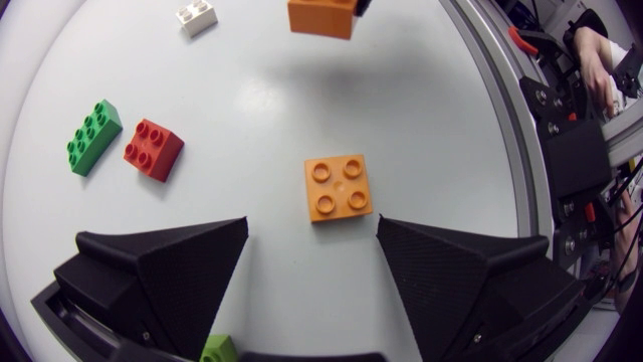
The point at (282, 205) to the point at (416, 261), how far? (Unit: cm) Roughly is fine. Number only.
8

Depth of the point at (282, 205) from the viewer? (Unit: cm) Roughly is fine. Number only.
13

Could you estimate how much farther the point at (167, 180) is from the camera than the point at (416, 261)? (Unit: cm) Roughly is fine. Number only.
6

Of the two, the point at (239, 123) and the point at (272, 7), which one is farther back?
point at (272, 7)

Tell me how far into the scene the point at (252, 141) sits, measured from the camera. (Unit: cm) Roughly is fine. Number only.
14

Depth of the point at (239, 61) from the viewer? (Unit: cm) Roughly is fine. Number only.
16

